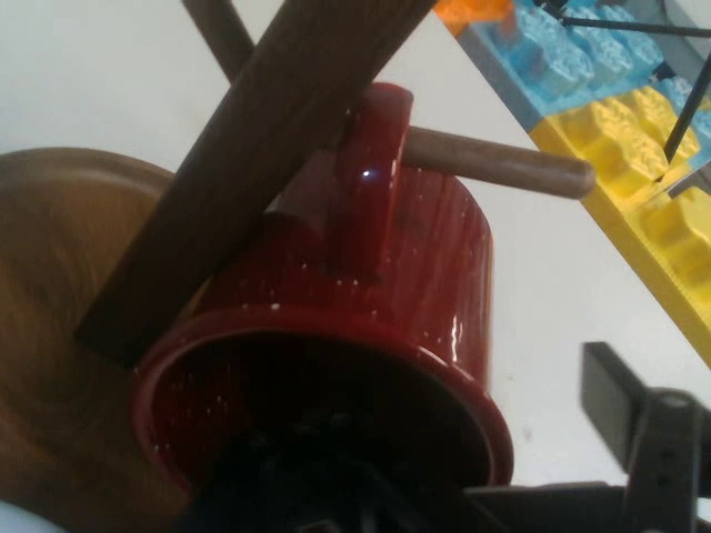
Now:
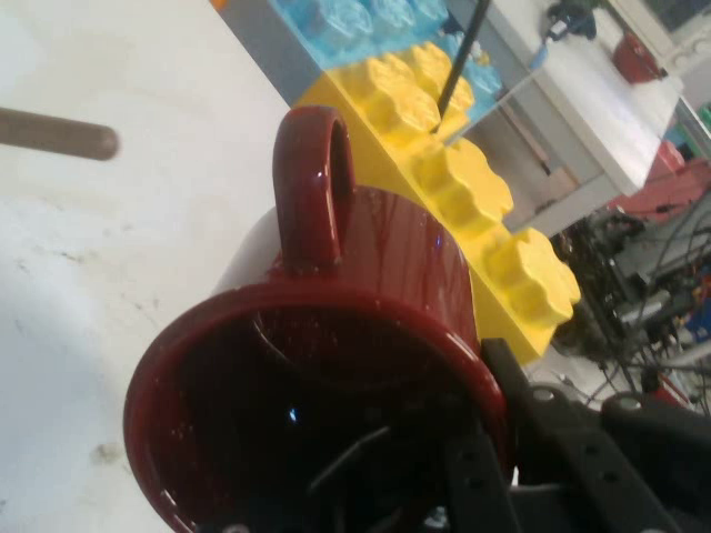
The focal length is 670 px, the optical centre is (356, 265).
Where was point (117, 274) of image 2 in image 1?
hidden
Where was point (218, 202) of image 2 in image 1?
hidden
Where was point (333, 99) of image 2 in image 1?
[553, 144]
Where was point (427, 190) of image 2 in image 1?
[657, 243]
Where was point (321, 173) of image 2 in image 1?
moved
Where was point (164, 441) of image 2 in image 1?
moved
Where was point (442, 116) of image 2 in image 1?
[670, 163]
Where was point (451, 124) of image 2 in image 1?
[675, 172]
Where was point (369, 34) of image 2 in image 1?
[589, 79]
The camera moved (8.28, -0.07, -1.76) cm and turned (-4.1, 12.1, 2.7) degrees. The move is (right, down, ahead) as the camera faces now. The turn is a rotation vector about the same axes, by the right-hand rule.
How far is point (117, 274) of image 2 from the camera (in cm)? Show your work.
Match in image 1: hidden, so can't triangulate
Depth by eye ≈ 36.7 cm
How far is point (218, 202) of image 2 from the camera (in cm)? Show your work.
Match in image 1: hidden, so can't triangulate
Depth by eye ≈ 44.9 cm
